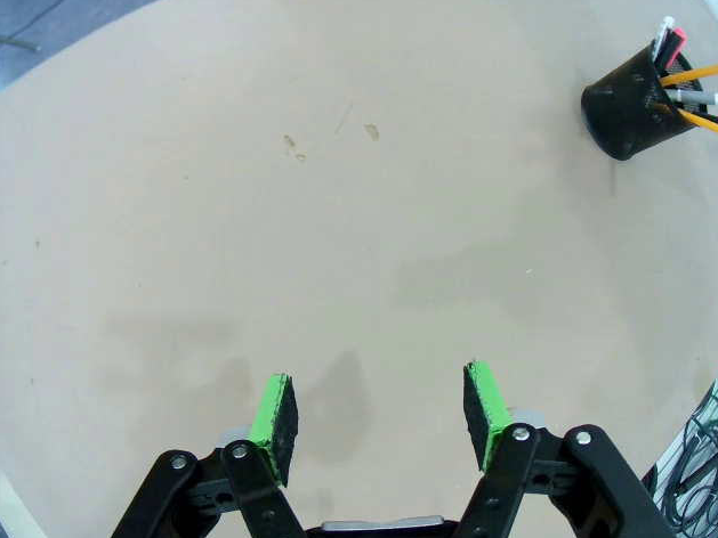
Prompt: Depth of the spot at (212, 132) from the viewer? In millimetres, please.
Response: 259 mm

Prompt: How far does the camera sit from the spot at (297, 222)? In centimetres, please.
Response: 26.5 cm

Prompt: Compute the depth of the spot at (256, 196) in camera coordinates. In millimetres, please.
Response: 261 mm

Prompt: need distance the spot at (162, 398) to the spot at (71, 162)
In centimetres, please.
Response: 17.6 cm

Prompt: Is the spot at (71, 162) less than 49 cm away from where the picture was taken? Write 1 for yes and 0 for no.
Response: 1

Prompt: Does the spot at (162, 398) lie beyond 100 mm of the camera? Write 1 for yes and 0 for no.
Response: 1

